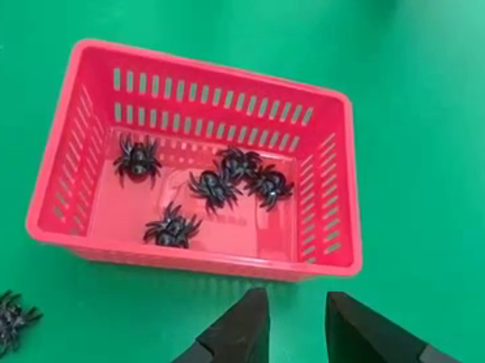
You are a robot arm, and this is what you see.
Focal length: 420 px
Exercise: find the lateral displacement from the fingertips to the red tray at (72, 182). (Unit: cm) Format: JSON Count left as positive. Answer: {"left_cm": 10.6}
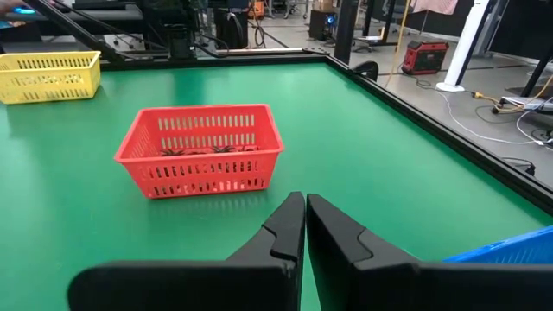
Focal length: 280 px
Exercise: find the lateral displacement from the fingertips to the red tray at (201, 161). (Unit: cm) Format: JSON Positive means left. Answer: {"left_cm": 8.6}
